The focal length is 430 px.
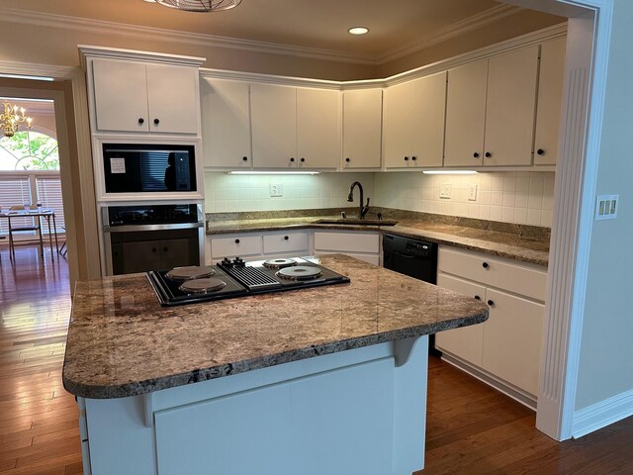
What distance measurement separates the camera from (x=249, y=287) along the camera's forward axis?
1542 millimetres

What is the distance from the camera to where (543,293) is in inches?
89.3

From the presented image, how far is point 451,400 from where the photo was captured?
2.57 meters

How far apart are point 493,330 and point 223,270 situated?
5.62ft

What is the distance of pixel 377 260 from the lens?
3525 mm

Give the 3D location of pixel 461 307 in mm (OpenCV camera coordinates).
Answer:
(475, 229, 1401)

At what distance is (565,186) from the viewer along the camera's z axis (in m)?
2.06

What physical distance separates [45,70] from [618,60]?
363cm

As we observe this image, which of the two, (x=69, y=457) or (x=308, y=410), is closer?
(x=308, y=410)

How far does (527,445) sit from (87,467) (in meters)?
2.01

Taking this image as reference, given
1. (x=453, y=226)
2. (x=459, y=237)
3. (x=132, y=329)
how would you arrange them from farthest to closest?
1. (x=453, y=226)
2. (x=459, y=237)
3. (x=132, y=329)

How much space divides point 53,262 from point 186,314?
6.31m

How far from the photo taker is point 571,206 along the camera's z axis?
6.67 ft

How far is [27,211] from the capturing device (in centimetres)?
714

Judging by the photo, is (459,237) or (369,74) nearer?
(459,237)

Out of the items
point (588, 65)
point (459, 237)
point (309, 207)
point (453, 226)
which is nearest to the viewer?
point (588, 65)

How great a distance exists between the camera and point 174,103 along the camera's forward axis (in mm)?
3076

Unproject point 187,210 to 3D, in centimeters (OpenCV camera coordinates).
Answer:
(-97, -20, 321)

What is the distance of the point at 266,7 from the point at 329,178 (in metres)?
1.71

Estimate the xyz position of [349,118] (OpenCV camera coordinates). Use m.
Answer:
(0.30, -1.06, 3.81)

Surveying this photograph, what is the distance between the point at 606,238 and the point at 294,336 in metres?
1.84

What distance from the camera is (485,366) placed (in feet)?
8.80

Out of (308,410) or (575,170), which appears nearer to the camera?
(308,410)
